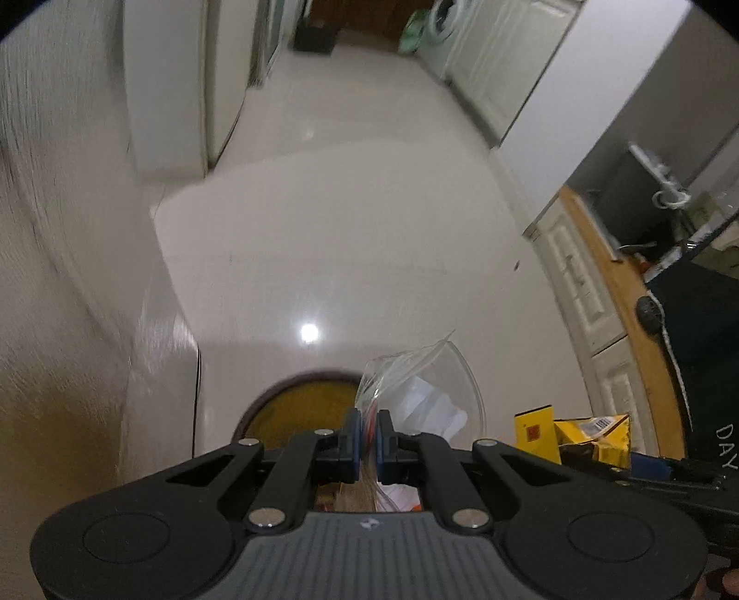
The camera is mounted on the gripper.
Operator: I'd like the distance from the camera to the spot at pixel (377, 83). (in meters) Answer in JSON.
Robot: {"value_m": 1.454}
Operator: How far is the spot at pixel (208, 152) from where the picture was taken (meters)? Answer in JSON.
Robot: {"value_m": 0.816}
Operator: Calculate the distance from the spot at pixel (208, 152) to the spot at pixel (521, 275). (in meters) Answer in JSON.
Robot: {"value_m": 1.018}
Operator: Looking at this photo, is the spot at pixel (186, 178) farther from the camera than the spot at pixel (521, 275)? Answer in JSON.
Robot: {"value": false}
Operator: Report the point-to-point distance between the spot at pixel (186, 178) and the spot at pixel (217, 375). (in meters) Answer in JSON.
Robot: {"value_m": 0.625}
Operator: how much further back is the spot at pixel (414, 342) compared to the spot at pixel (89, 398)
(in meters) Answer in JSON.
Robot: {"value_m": 0.597}
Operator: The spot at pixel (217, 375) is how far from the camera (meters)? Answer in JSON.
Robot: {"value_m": 0.636}
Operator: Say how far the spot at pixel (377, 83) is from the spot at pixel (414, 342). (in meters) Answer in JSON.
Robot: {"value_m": 1.508}
